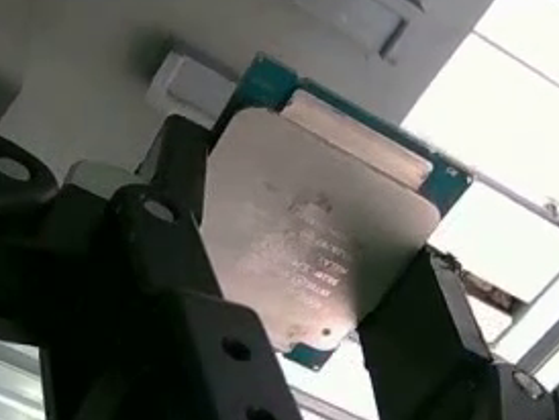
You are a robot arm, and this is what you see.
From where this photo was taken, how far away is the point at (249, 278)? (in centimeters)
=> 14.9 cm.
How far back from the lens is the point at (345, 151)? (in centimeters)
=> 13.8 cm.
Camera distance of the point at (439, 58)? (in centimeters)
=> 25.1 cm.
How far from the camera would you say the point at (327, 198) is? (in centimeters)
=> 14.1 cm.
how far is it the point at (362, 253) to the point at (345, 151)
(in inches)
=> 0.8 in.
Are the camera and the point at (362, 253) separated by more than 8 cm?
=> Yes.
